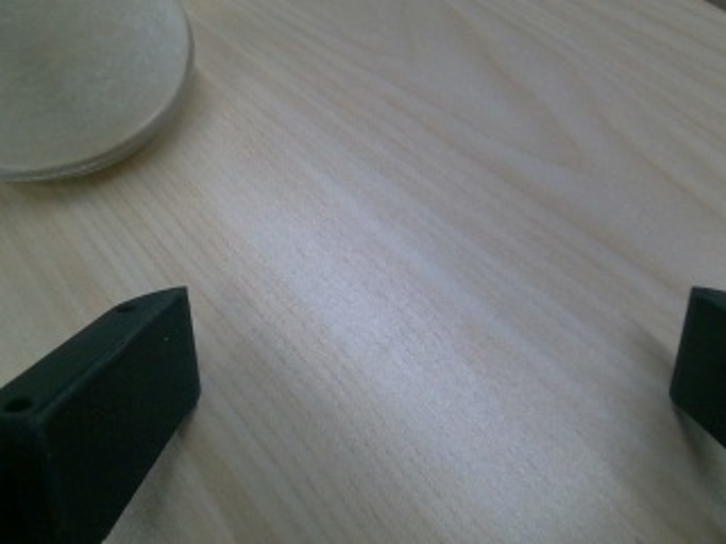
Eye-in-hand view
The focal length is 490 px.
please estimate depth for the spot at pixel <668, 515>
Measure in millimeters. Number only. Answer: 112
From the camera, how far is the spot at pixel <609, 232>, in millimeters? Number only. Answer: 150
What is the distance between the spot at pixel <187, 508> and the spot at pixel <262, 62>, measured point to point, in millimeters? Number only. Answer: 154
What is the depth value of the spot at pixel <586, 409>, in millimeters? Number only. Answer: 124
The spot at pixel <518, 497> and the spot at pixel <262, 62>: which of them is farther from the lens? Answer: spot at pixel <262, 62>
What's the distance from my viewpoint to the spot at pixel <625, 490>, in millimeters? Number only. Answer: 115
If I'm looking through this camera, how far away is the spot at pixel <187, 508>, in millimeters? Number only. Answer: 117
